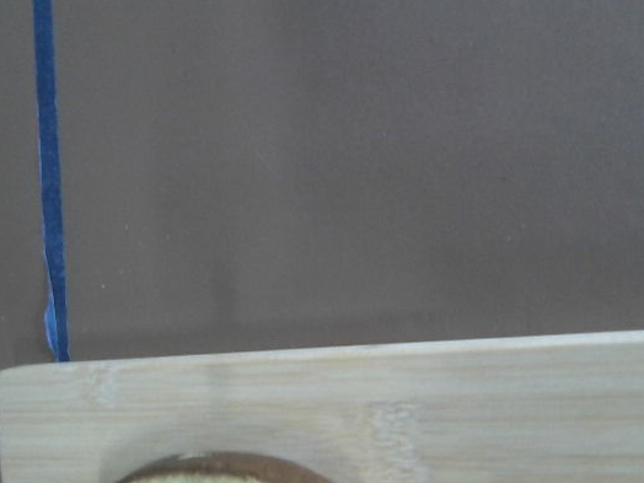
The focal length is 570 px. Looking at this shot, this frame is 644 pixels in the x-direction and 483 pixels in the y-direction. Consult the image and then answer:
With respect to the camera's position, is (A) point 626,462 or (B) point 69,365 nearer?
(A) point 626,462

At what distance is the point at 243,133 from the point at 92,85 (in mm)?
72

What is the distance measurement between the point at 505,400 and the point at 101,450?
0.151 meters

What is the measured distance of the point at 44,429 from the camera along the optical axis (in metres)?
0.221

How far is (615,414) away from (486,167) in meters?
0.090

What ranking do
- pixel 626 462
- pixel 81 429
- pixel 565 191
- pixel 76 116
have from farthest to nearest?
pixel 76 116 → pixel 81 429 → pixel 565 191 → pixel 626 462

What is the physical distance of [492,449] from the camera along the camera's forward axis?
7.25 inches

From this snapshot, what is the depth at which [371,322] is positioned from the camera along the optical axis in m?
0.210

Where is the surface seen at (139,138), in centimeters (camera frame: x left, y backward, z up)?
(7.5, -23.3, 4.2)

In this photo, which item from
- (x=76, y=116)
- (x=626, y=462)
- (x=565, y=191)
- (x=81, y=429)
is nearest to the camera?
(x=626, y=462)

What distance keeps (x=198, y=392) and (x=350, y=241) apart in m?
0.080

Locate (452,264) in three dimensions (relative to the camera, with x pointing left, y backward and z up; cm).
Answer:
(-4.7, -20.5, -0.8)

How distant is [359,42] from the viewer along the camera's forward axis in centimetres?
21.3

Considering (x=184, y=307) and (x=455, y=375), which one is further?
(x=184, y=307)

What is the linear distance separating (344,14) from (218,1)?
2.03 inches

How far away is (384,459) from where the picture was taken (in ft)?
0.629

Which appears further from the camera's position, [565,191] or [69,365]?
[69,365]

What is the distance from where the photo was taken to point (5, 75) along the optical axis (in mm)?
248

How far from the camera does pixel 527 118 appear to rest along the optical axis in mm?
200

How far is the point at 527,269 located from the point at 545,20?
0.280 feet

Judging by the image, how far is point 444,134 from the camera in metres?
0.206

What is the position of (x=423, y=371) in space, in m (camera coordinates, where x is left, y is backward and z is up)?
(-0.034, -0.190, -0.044)

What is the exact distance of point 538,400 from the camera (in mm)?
182
